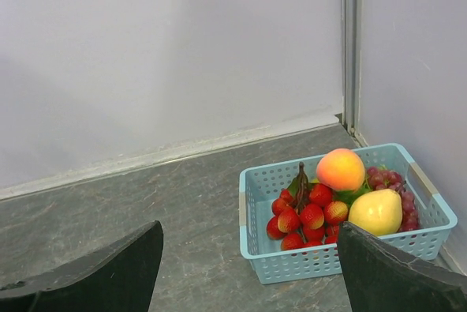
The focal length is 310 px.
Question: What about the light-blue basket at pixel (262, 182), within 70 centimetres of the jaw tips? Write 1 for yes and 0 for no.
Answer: 1

